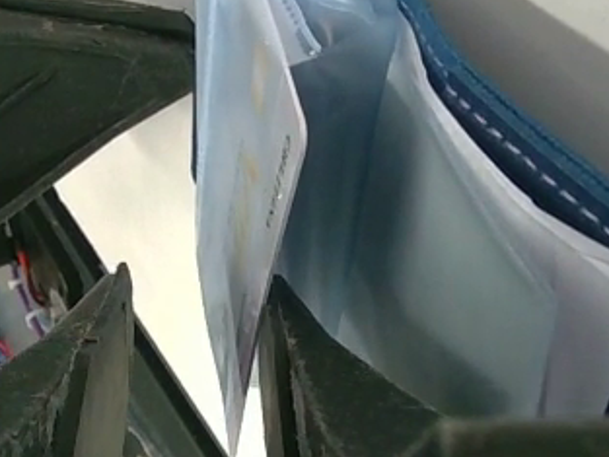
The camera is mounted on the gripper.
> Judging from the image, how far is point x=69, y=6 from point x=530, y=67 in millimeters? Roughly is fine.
114 millimeters.
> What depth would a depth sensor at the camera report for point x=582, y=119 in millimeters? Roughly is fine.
113 millimeters.
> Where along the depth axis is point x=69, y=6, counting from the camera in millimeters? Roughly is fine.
179 millimeters.
